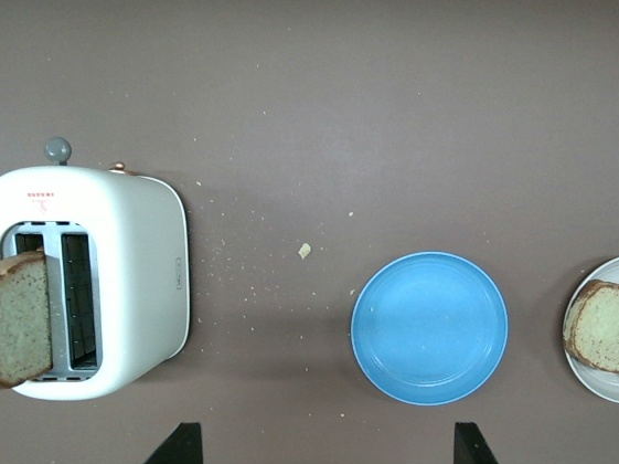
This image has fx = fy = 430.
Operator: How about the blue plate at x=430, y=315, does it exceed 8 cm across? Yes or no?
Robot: Yes
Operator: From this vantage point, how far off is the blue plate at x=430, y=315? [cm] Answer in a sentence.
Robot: Relative to the camera, the blue plate at x=430, y=315 sits at a depth of 55.4 cm.
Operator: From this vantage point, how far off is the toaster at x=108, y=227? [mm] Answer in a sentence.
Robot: From the viewpoint of this photo, the toaster at x=108, y=227 is 388 mm away.
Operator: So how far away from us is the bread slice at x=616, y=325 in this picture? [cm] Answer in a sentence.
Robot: The camera sees the bread slice at x=616, y=325 at a depth of 53.0 cm.
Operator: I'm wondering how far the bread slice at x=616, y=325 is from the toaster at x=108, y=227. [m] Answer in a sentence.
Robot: The actual distance between the toaster at x=108, y=227 and the bread slice at x=616, y=325 is close to 0.579 m.
